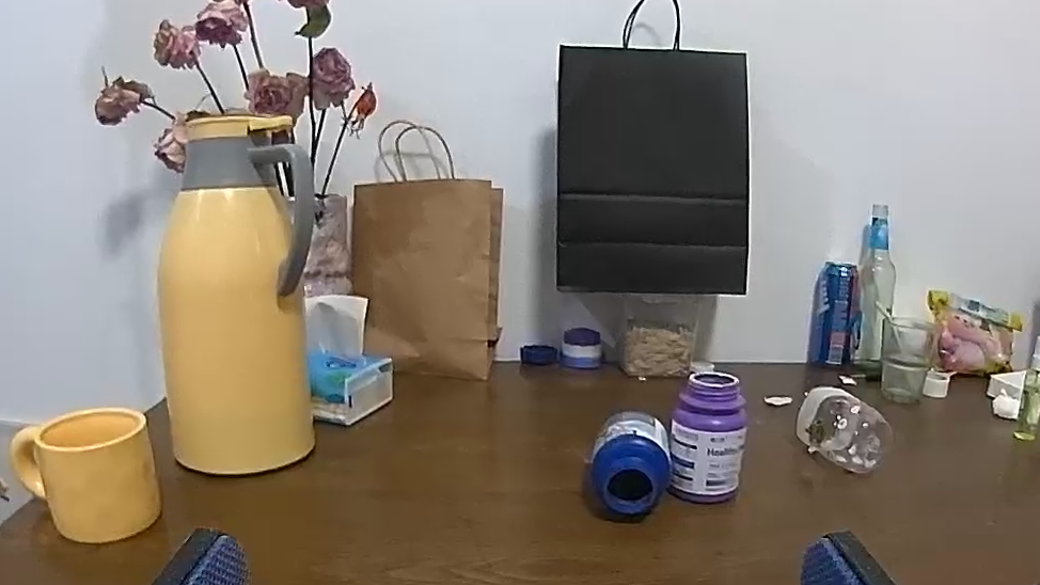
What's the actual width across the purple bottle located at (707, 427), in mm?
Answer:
My estimate is 63 millimeters.
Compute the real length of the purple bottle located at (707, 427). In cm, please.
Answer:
around 10.8 centimeters
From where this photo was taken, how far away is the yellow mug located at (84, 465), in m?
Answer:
Close to 0.382 meters.
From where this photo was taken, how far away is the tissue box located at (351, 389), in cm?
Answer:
I'd estimate 67.4 centimeters.
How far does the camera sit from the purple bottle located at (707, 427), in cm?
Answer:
Around 50.8 centimeters.
